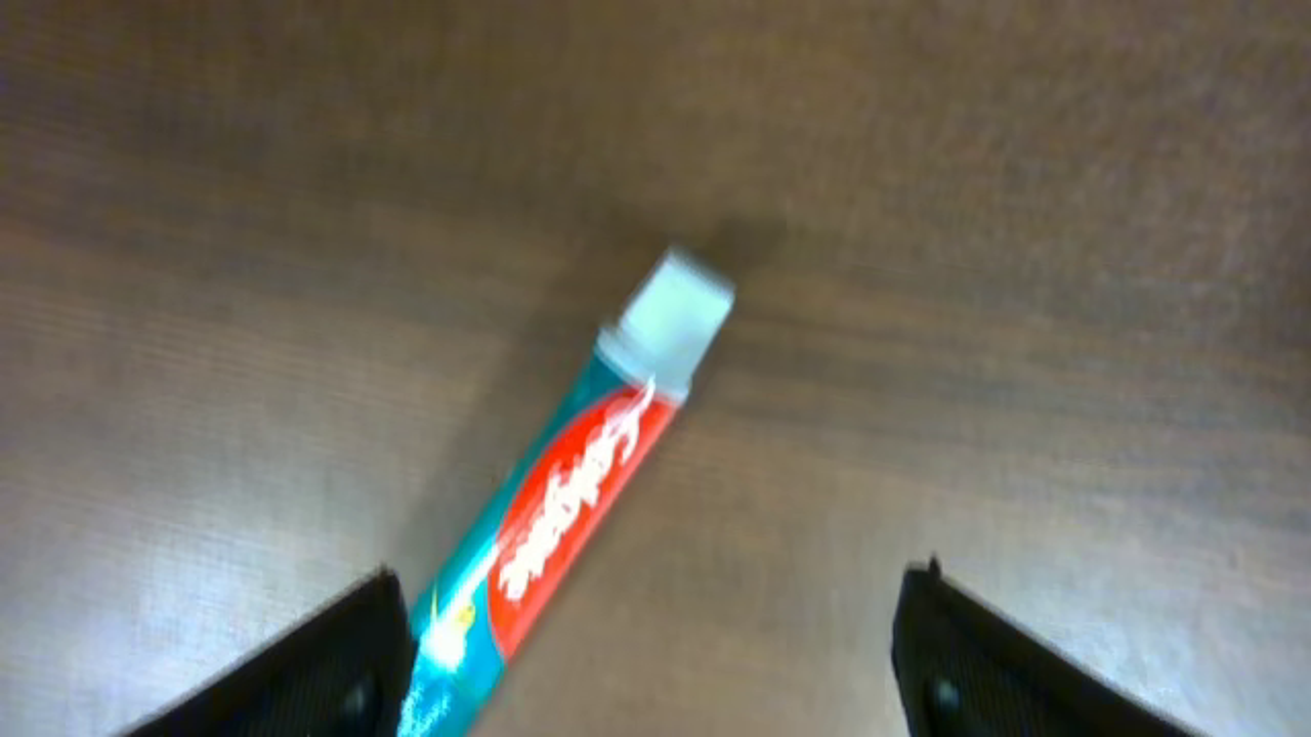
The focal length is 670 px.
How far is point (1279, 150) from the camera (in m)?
0.135
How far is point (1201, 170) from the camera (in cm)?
13.6
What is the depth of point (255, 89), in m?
0.147
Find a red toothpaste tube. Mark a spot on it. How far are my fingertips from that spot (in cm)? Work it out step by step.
Where the fingertips would meet: at (649, 605), depth ≈ 9.5 cm
Red toothpaste tube: at (480, 604), depth ≈ 14.0 cm
Ahead = object depth - fingertip depth = 14.0 - 9.5 = 4.5 cm
Right of the fingertips ≈ -3.6 cm
Down from the fingertips ≈ 1.6 cm
Straight-line distance = sqrt(ahead^2 + right^2 + down^2) = sqrt(4.5^2 + (-3.6)^2 + 1.6^2) = 6.0 cm
